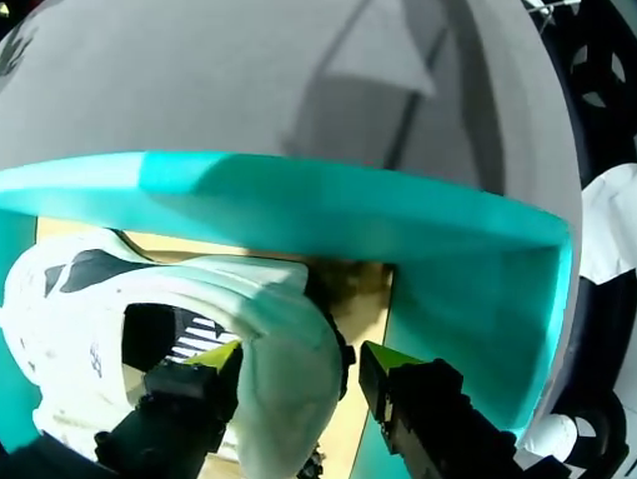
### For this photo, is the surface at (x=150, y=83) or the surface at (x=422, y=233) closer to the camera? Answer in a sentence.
Pretty sure it's the surface at (x=422, y=233).

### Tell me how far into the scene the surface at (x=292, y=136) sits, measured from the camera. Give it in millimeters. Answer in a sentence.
It's about 188 mm away.

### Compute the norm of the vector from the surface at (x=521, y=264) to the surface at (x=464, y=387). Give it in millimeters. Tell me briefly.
53 mm or so.

